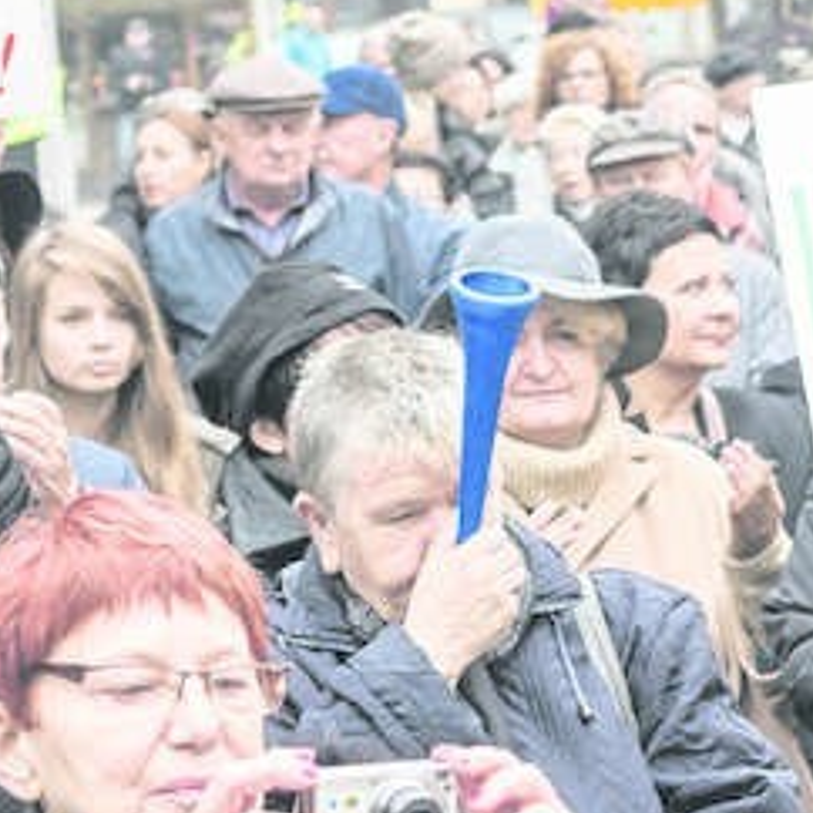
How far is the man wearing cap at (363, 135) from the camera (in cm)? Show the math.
Edges: (365, 62), (365, 185)
Real size ≈ 35.0 cm
Size in the image = 185 - 62 = 123 px
Focal length ≈ 3980 px
Distance = focal length * real size / size in the image = 3980 * 35.0 / 123 = 1132.5 cm
